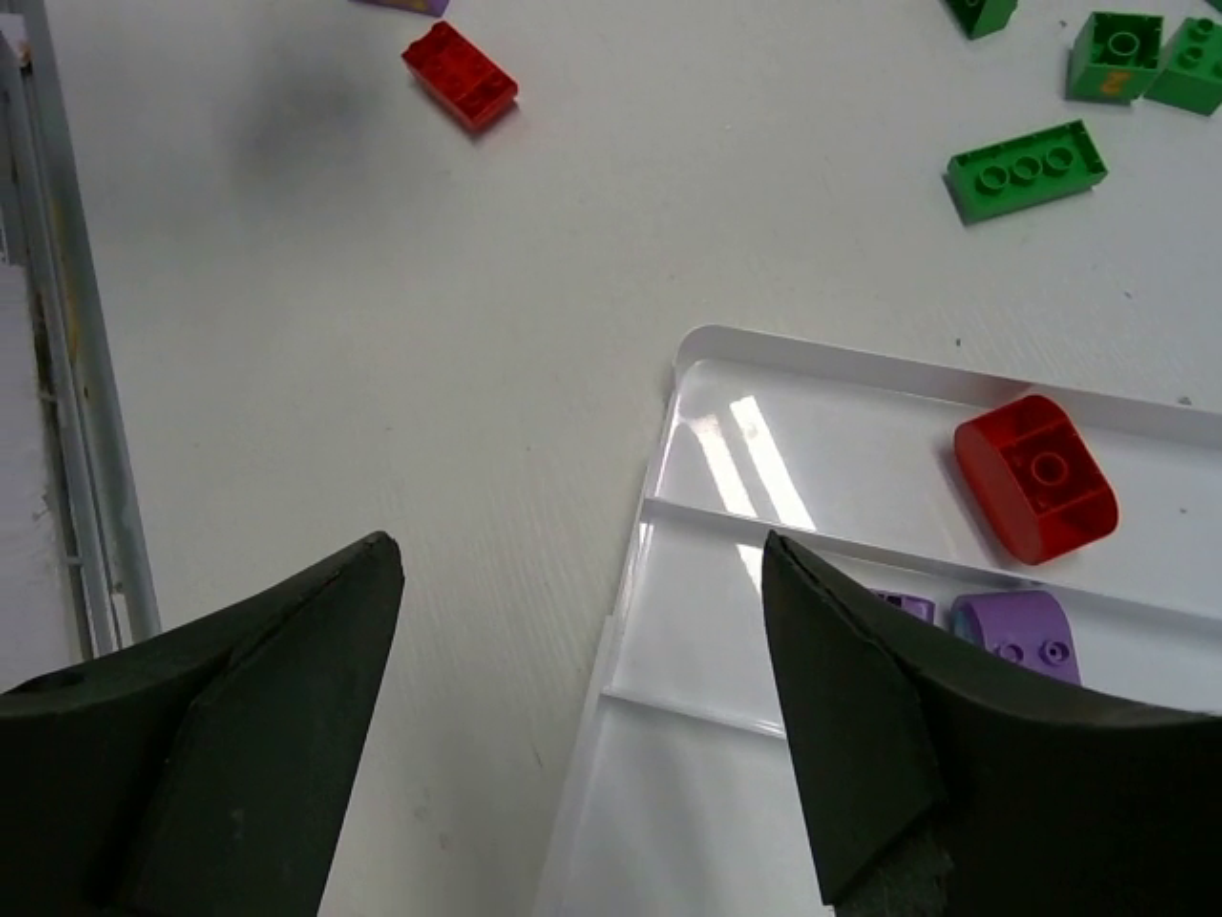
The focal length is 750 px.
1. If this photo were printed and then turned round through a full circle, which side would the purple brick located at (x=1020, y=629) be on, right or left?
Right.
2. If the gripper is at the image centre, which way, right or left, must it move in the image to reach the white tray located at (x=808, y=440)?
Right.
